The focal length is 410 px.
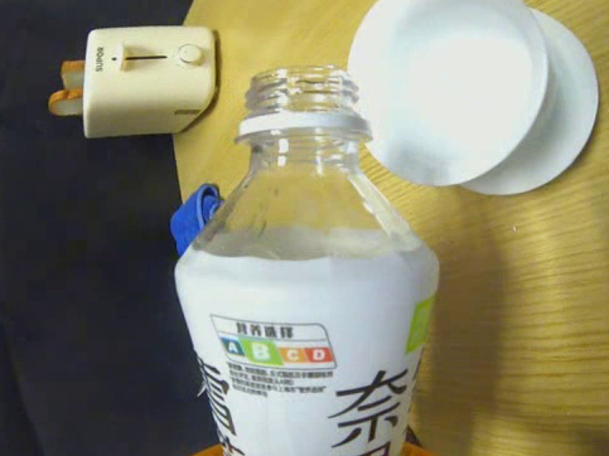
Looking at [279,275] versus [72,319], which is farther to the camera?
[72,319]

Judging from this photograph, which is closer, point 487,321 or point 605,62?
point 605,62

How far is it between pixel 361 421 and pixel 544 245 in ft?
0.430

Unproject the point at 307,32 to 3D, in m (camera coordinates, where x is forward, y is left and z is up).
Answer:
(0.331, -0.002, 0.206)

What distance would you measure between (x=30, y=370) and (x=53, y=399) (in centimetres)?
5.1

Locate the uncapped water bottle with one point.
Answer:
(307, 347)

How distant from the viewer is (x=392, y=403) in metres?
0.077

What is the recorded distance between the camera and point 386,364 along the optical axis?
7.3 centimetres

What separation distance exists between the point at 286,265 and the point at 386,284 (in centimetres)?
1.8

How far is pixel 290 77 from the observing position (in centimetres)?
8.1

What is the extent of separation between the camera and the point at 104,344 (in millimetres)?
462

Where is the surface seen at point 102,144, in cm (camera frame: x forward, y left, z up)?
(52.5, 29.0, 14.6)

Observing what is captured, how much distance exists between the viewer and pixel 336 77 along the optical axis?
8.2 centimetres

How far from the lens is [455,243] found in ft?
0.650

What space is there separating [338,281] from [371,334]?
0.53 inches

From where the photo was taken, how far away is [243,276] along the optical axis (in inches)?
2.72

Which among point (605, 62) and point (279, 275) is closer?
point (279, 275)

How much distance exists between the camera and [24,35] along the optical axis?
0.416m
